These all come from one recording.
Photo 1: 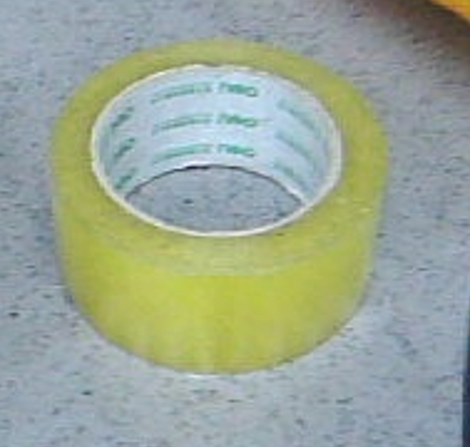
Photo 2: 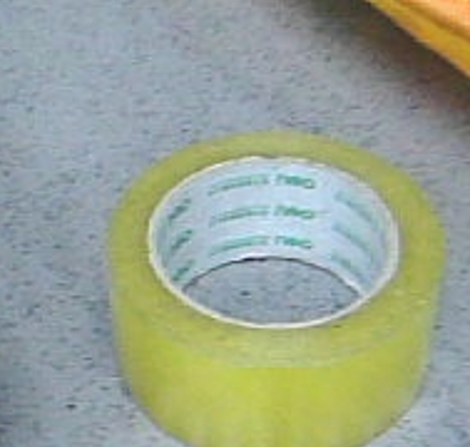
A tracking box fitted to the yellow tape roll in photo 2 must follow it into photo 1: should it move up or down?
Up
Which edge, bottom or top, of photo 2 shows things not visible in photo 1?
Top
